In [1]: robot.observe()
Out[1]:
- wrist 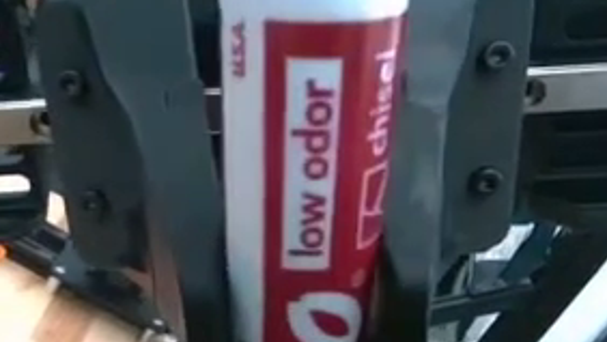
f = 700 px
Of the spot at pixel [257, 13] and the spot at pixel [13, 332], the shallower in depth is the spot at pixel [257, 13].
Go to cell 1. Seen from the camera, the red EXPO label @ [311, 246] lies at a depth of 7.4 centimeters.
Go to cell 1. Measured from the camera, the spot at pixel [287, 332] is 7.9 centimeters away.
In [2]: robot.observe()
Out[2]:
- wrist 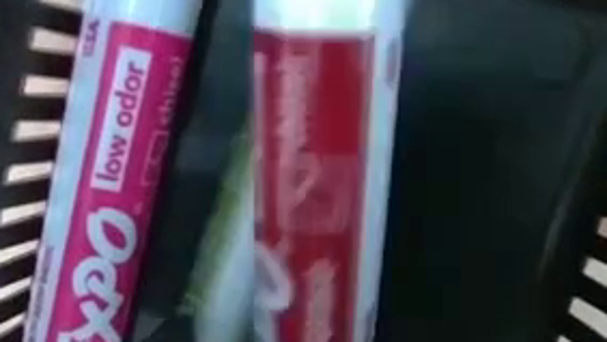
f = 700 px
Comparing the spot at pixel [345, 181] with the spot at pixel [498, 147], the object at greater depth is the spot at pixel [498, 147].
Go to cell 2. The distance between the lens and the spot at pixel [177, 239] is 12.3 centimeters.
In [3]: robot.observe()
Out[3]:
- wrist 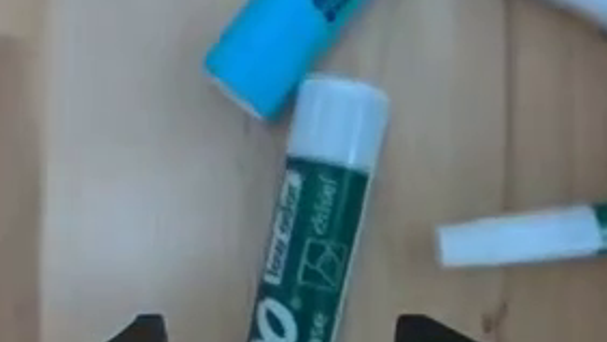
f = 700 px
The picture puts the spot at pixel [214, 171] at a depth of 14.8 centimeters.
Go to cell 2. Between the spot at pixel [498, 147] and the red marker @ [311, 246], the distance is 4.9 centimeters.
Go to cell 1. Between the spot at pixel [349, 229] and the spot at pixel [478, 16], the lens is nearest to the spot at pixel [349, 229].
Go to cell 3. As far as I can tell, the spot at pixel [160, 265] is 14.6 centimeters from the camera.
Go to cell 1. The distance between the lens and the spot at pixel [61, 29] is 12.3 centimeters.
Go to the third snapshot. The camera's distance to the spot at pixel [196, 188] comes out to 14.7 centimeters.
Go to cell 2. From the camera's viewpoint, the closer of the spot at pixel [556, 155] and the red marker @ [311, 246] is the red marker @ [311, 246].
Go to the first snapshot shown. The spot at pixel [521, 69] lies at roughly 13.3 centimeters from the camera.
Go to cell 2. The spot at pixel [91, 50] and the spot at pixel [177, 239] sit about 3.7 centimeters from each other.
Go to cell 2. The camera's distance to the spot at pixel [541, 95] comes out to 12.0 centimeters.
